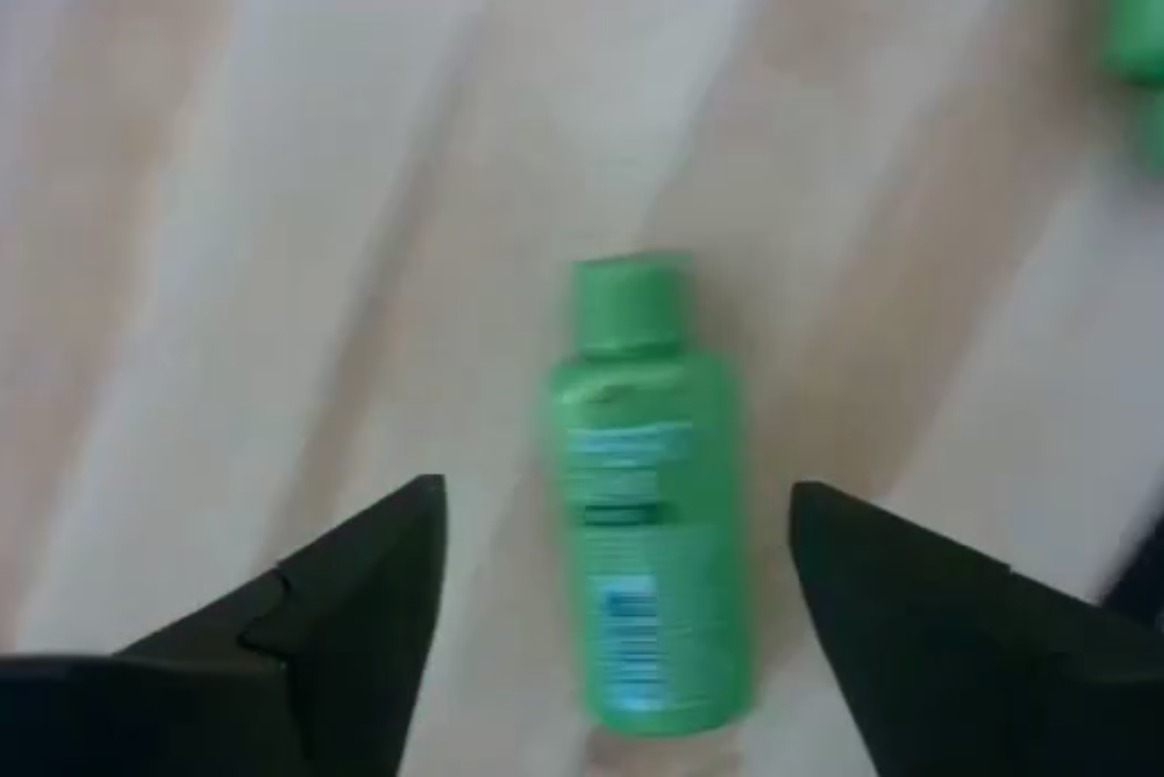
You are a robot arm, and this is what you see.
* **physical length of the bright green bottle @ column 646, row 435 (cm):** 9.7
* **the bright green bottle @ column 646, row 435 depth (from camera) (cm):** 13.6
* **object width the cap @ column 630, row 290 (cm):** 2.1
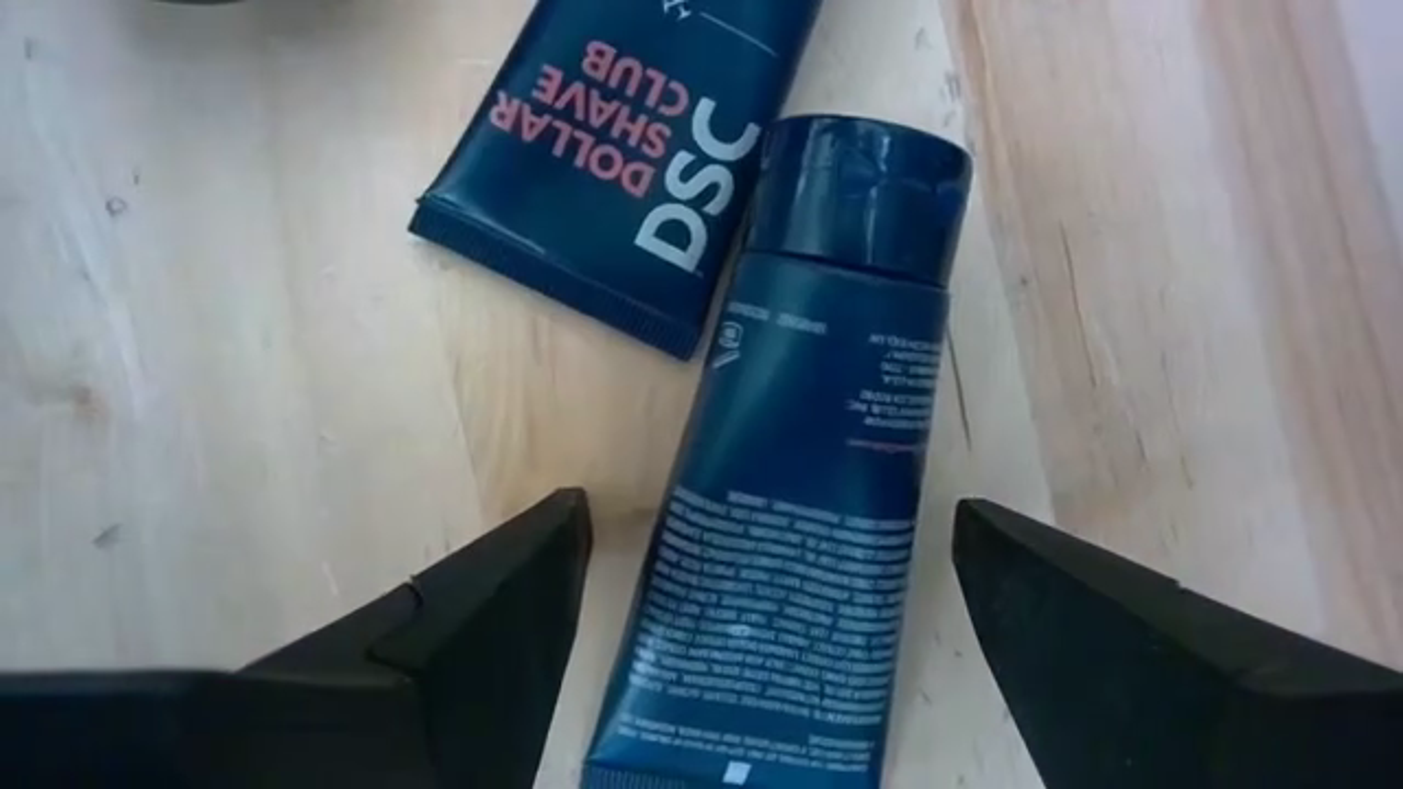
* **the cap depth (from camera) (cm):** 8.5
